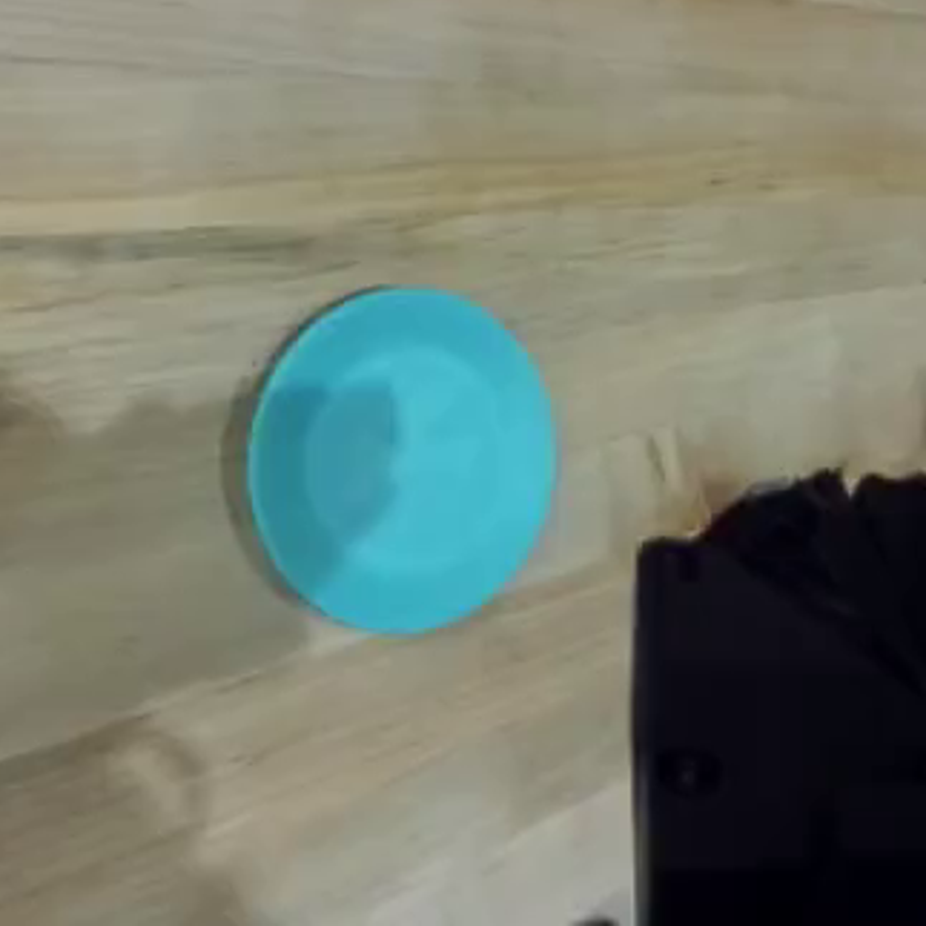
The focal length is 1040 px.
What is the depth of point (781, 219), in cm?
47.8
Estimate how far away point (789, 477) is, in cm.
48.8
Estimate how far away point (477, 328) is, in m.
0.364
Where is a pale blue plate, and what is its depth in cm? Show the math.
Location: (399, 425)
Opposite edges: (401, 290), (401, 632)
Size in pixels = 632 - 290 = 342 px
True size ≈ 11.3 cm
Distance = focal length · true size / size in pixels = 1040 · 11.3 / 342 = 34.4 cm
